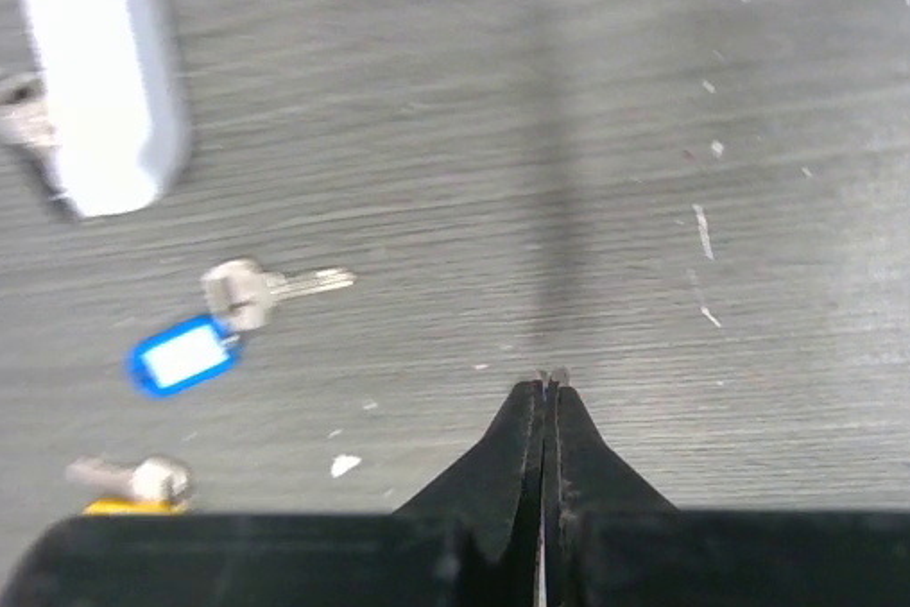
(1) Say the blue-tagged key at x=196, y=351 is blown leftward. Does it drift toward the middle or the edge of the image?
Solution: the edge
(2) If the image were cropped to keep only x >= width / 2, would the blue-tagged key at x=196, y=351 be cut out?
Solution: yes
